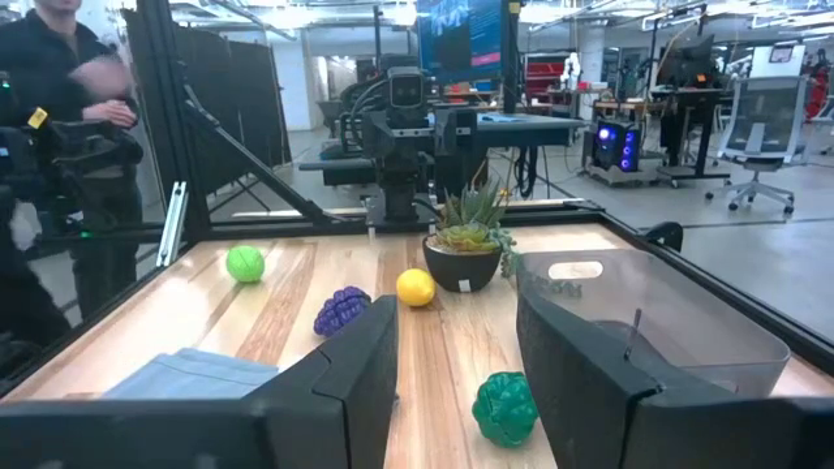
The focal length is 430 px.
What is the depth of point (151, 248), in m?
0.730
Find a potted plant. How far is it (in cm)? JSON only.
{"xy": [471, 245], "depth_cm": 50.3}
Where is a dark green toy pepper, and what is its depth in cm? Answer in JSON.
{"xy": [504, 412], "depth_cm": 28.8}
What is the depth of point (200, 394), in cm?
35.5
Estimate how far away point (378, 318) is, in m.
0.088
